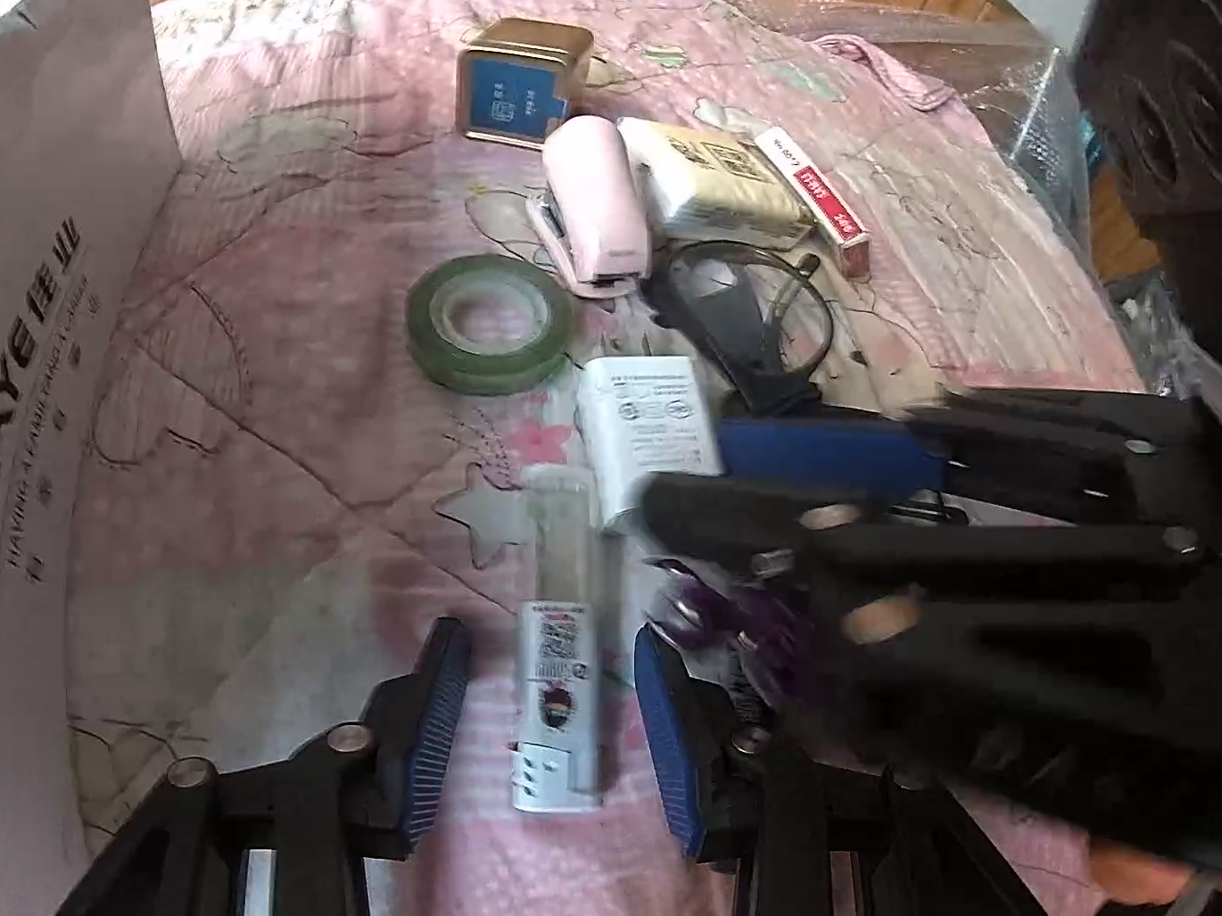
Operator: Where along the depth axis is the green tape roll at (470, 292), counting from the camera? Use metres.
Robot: 0.158 metres.
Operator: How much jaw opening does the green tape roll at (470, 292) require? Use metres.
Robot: 0.049 metres.
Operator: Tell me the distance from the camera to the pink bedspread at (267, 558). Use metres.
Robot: 0.119 metres.
